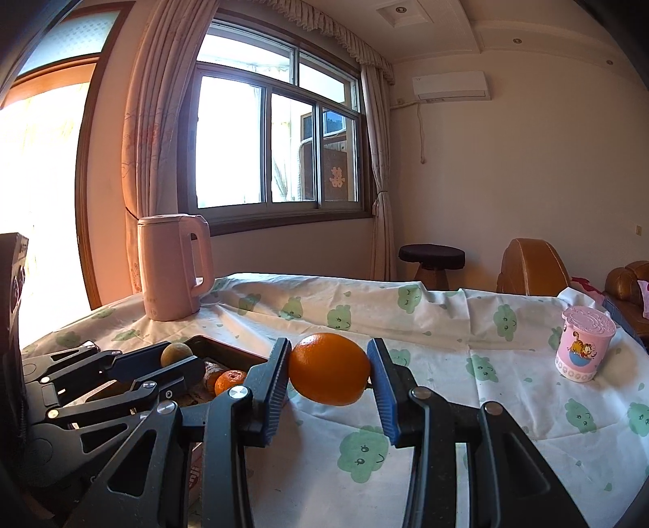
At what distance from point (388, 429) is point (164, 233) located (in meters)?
0.501

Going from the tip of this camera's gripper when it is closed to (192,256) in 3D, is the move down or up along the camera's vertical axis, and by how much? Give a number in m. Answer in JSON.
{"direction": "up", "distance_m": 0.087}

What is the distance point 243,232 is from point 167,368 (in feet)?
4.391

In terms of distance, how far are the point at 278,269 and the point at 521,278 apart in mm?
1443

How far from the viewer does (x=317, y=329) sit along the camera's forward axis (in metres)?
0.402

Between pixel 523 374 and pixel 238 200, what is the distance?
5.106ft

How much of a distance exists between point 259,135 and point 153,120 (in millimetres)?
797

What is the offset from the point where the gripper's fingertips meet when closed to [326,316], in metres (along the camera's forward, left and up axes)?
(0.300, 0.002, -0.026)

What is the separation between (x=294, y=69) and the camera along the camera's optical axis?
1417mm

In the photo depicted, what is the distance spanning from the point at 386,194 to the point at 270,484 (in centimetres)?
243.7

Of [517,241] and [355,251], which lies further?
[355,251]

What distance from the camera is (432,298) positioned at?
0.399 meters

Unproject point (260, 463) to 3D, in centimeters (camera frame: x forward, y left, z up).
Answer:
(17.0, 5.9, -16.2)

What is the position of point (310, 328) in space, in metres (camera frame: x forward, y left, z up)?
(0.405, 0.028, -0.080)

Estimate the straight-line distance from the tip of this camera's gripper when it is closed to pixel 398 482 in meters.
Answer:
0.143

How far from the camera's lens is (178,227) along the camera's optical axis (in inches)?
16.75

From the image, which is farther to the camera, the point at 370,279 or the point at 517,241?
the point at 370,279

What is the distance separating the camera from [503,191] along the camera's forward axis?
177.2 centimetres

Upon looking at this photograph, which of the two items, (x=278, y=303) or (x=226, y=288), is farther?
(x=226, y=288)

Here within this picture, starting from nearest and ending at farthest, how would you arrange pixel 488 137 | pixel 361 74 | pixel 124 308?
pixel 124 308
pixel 488 137
pixel 361 74

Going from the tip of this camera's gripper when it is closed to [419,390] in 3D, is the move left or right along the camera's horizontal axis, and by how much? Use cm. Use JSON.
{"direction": "right", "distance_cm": 3.1}

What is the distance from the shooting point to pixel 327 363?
0.101 meters

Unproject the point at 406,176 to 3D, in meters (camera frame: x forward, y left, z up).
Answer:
(2.366, -0.828, 1.085)

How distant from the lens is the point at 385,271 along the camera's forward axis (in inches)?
94.08

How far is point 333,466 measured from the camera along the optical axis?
171 mm

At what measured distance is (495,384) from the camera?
0.242 meters

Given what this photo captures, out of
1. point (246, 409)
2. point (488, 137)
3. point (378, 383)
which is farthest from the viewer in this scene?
point (488, 137)
